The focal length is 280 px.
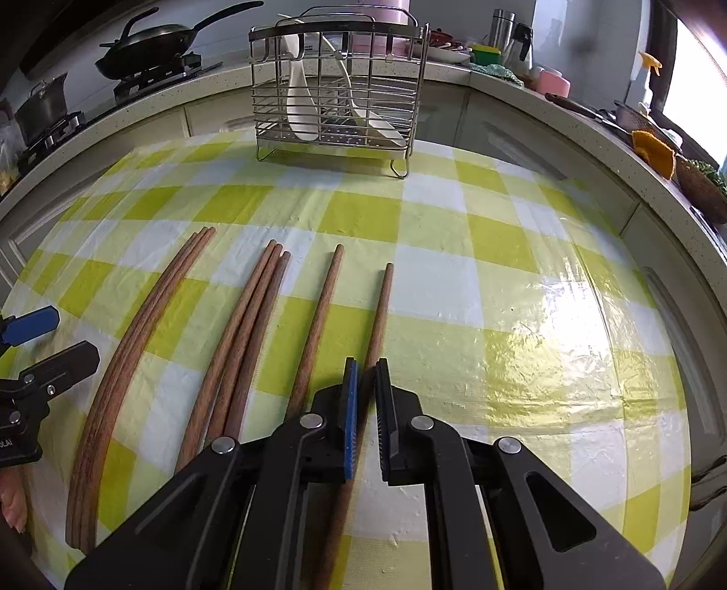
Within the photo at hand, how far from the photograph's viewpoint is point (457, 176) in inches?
10.39

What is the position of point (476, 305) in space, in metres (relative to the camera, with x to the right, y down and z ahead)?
(0.068, 0.004, 0.163)

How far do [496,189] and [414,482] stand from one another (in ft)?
0.932

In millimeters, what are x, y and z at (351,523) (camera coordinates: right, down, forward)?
(-6, 94, 89)

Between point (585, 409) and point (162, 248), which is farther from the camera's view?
point (162, 248)

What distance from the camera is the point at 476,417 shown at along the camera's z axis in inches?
4.77

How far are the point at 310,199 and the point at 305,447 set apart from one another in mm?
195

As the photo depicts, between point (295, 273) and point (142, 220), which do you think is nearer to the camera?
point (295, 273)

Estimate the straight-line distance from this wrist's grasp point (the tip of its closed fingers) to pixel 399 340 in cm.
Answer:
2.8

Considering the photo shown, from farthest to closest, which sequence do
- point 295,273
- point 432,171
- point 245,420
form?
point 432,171
point 295,273
point 245,420

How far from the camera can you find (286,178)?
0.785 ft

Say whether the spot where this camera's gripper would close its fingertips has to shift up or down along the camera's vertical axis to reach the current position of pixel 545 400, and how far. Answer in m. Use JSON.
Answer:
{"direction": "down", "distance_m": 0.020}

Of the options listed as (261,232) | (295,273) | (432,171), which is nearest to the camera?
(295,273)

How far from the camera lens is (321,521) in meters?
0.089

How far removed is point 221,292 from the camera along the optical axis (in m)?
0.156

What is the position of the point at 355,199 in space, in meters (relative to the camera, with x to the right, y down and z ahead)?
(-0.009, -0.082, 0.220)

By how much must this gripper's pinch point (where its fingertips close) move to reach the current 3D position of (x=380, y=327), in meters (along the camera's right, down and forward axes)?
(0.007, -0.022, 0.017)

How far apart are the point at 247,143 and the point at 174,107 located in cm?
24.1

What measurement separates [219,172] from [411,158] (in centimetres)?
21.1

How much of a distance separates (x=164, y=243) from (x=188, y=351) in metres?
0.111

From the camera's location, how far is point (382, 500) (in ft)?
0.318

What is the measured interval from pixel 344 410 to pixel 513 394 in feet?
0.325

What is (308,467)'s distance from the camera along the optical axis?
0.062 meters

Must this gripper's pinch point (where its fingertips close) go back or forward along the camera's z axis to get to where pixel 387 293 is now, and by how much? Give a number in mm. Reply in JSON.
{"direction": "forward", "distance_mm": 31}

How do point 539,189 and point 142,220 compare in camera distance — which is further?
point 539,189

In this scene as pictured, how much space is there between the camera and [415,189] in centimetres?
23.8

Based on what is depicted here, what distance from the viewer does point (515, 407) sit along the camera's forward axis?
124mm
